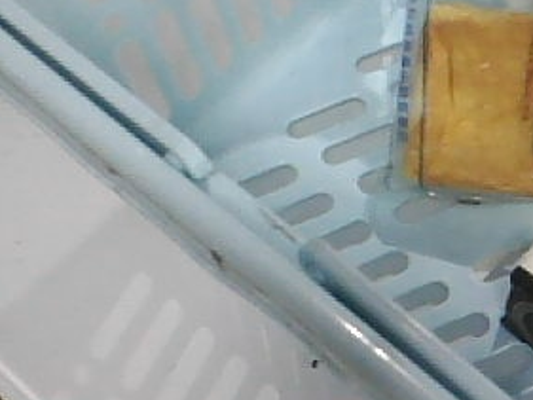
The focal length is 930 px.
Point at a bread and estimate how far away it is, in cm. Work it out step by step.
Location: (475, 127)
Edges: (488, 189), (508, 12)
Apparent size = √((508 − 488)² + (189 − 12)²) = 178 px
True size ≈ 6.9 cm
Depth = focal length × true size ÷ apparent size = 930 × 6.9 ÷ 178 = 36.1 cm
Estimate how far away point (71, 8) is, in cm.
32.4
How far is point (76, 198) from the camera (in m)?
0.42
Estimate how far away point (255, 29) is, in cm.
41.5
